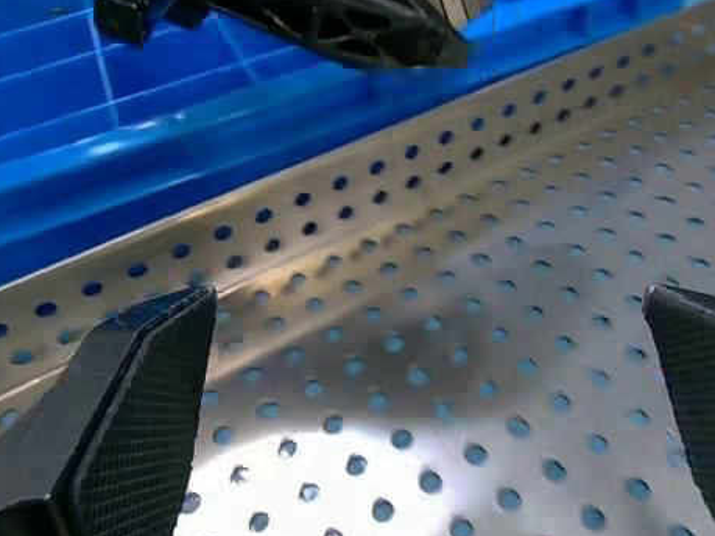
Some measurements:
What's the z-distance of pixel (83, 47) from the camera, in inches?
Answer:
12.6 in
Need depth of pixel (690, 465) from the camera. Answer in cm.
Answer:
8.9 cm
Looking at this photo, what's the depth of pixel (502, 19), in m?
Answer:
0.227 m
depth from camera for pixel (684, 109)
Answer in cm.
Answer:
26.9 cm
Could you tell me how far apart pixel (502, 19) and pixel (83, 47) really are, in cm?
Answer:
22.3 cm
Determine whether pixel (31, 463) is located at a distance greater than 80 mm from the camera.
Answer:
no
